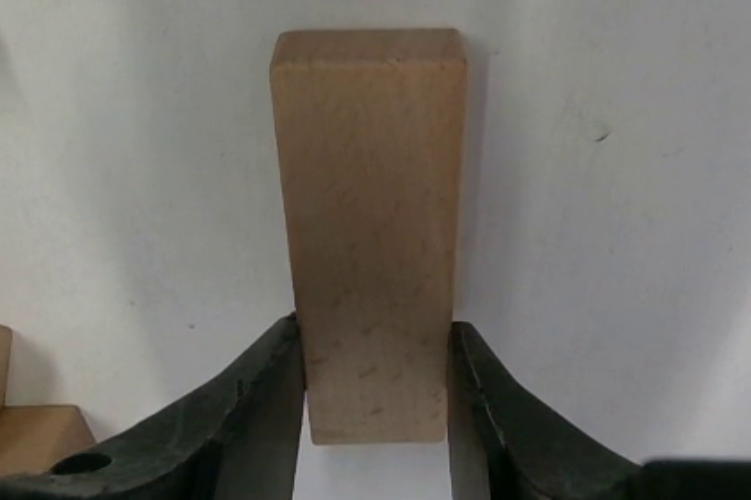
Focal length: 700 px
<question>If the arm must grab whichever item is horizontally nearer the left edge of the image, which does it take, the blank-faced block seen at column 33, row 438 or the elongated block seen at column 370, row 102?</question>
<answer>the blank-faced block</answer>
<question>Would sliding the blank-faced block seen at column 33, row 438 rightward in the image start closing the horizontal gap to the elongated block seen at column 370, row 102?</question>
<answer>yes</answer>
